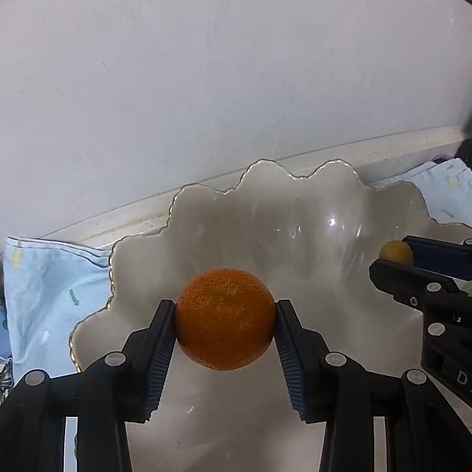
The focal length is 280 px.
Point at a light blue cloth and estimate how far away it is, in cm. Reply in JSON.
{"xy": [57, 284], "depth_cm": 19.9}
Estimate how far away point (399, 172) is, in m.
0.28
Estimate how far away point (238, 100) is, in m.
0.18
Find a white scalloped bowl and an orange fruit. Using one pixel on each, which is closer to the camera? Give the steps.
White scalloped bowl: at (223, 447), depth: about 14.0 cm
Orange fruit: at (223, 311), depth: about 10.2 cm
Comparison: 10.2 < 14.0
Closer: orange fruit
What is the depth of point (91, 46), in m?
0.11
